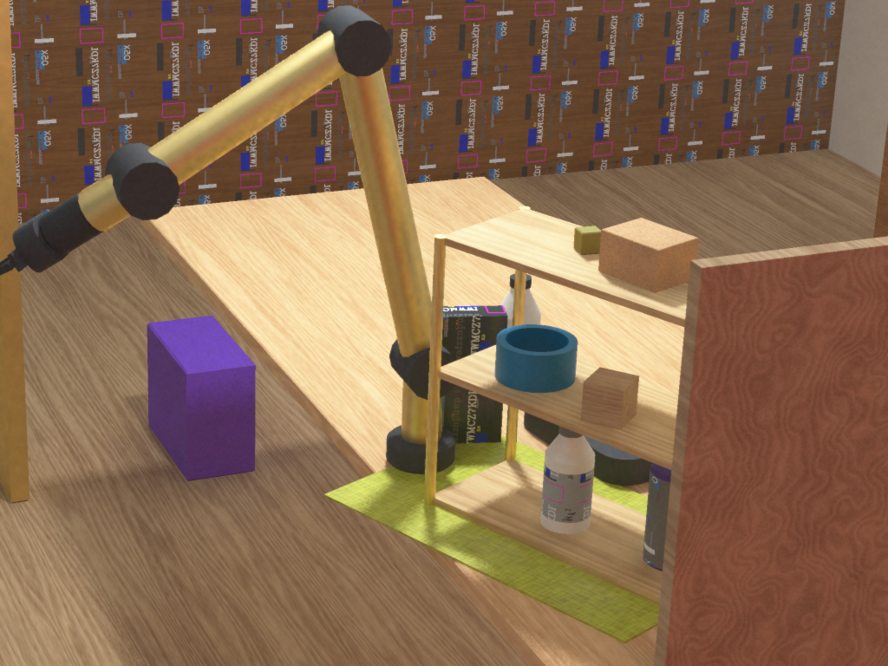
Query: Find the depth of the box @ (647, 254). Use meters.
Result: 2.3 meters.
Query: Estimate how far from the lens the block @ (587, 240) is. Use meters.
Result: 2.4 meters.
Query: Of the spot at (396, 17) and the bottle @ (567, 484), is the latter farther from the camera?
Result: No.
